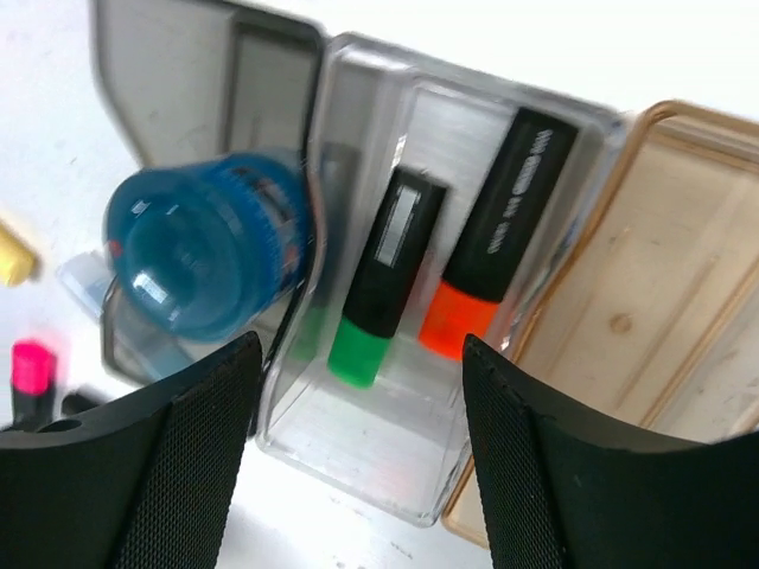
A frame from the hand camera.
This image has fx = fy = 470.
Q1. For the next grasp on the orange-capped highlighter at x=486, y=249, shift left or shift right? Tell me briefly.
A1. right

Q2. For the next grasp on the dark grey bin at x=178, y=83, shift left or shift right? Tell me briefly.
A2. left

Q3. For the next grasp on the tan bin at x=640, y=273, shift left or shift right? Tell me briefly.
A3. right

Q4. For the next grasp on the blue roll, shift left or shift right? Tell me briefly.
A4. left

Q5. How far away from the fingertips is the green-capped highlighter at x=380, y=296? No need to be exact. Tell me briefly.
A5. roughly 5 centimetres

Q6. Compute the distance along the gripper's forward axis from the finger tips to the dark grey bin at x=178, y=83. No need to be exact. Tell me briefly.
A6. About 13 centimetres.

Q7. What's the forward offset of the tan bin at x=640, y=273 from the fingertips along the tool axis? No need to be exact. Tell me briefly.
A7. Roughly 4 centimetres.

